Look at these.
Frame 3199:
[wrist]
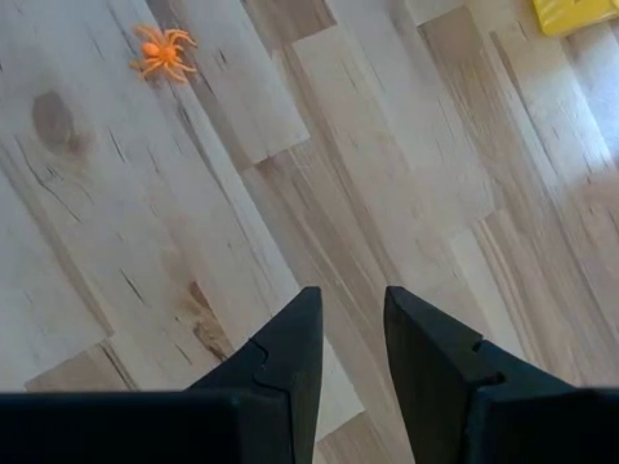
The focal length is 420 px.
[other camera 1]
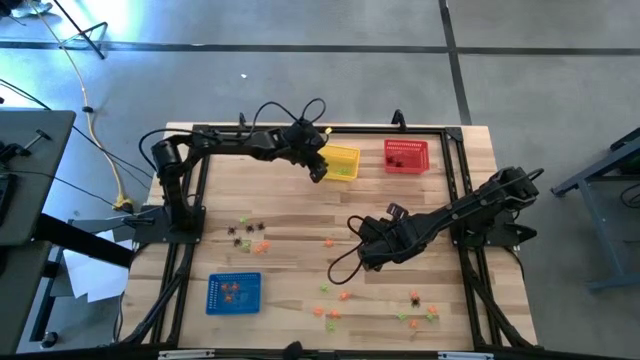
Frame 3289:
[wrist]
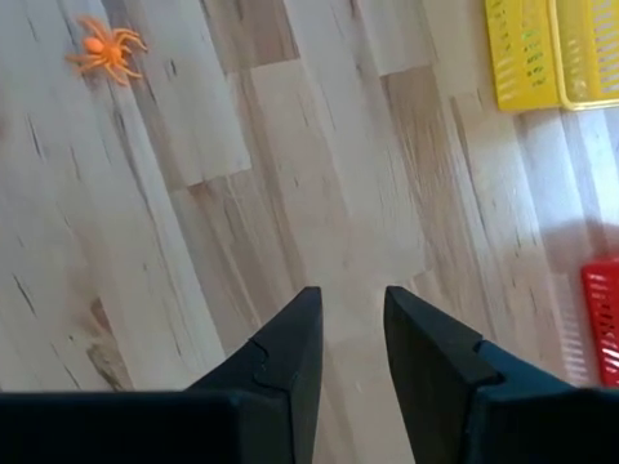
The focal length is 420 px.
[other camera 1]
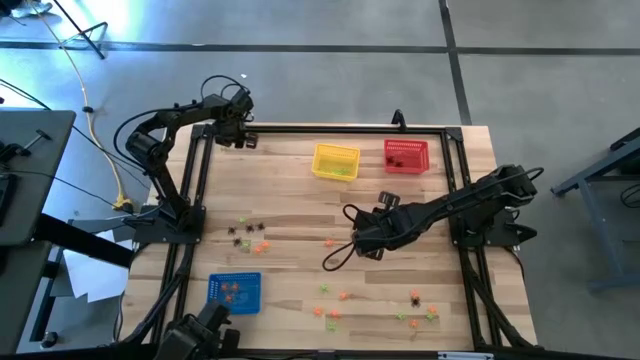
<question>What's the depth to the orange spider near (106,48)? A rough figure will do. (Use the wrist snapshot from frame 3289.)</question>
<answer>about 19 centimeters</answer>
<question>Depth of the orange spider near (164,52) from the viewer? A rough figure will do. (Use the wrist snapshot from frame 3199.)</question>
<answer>about 21 centimeters</answer>
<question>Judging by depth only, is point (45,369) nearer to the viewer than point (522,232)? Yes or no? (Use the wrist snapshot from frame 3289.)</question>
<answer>yes</answer>
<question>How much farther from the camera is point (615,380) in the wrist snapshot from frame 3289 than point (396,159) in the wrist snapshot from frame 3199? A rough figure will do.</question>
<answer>5 centimeters</answer>
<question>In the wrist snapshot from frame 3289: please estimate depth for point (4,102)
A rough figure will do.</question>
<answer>about 18 centimeters</answer>
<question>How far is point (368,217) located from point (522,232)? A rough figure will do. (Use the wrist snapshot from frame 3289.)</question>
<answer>about 12 centimeters</answer>
